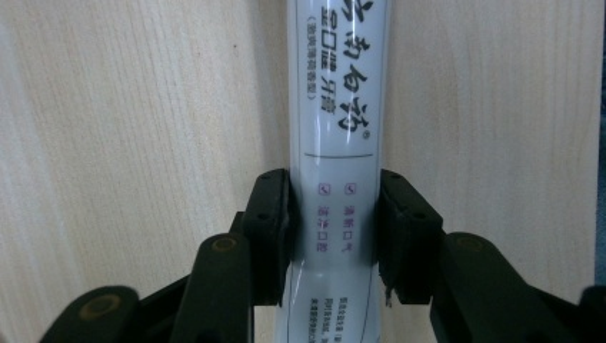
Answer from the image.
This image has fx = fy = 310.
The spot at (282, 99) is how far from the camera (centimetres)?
10.4 cm
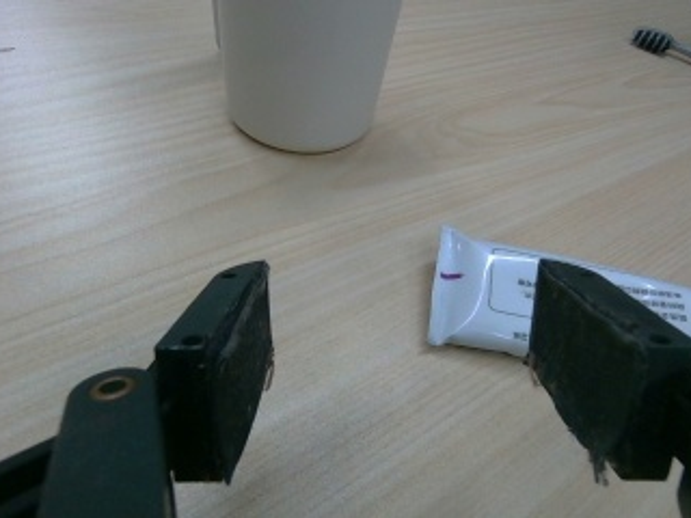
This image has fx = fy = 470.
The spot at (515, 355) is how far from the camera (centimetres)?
15.2 cm
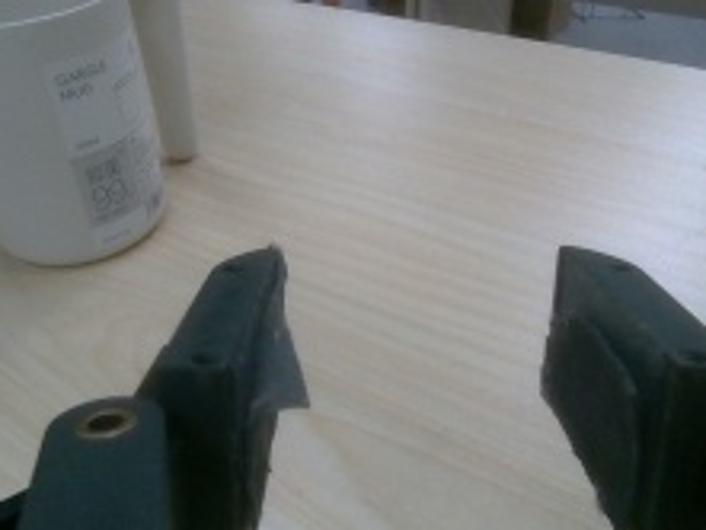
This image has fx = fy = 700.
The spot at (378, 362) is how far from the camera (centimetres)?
22.6 cm
